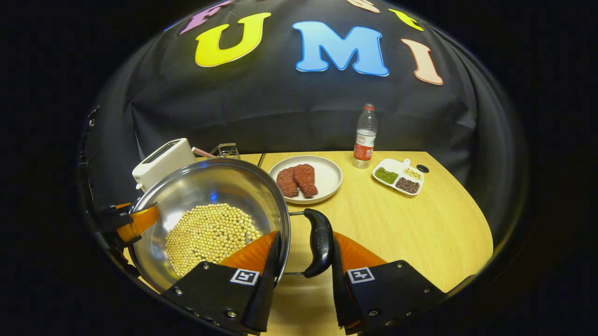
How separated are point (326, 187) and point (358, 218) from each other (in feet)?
0.427

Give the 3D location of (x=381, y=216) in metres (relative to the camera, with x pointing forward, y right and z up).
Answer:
(0.292, 0.188, -0.116)

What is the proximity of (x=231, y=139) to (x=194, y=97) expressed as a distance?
275 millimetres

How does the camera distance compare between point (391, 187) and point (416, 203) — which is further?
point (391, 187)

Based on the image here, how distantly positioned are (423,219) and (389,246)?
13.1 cm

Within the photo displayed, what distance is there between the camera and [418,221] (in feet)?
0.826

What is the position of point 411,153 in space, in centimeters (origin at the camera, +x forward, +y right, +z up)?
(50.9, 48.1, 8.6)

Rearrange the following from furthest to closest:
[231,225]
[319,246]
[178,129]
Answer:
[178,129]
[231,225]
[319,246]

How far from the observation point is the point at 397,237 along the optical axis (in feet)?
0.770

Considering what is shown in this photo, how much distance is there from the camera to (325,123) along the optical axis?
1.637 feet

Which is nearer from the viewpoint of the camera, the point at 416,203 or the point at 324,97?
the point at 416,203

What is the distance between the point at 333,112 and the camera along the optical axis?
47.1 cm

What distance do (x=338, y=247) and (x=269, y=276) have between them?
61 millimetres

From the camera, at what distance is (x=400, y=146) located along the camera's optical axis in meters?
0.517

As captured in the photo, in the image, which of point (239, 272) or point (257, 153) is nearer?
point (239, 272)

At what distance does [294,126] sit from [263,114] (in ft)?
0.402

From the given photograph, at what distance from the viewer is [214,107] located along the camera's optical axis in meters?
0.456

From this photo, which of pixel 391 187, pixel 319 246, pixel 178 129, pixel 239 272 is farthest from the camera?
pixel 178 129

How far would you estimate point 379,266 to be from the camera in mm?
63

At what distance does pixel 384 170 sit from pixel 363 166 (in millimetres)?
73

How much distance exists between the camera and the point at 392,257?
19.8 centimetres

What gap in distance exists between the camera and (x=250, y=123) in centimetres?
50.1

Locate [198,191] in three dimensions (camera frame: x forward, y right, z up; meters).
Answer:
(0.231, -0.188, -0.042)
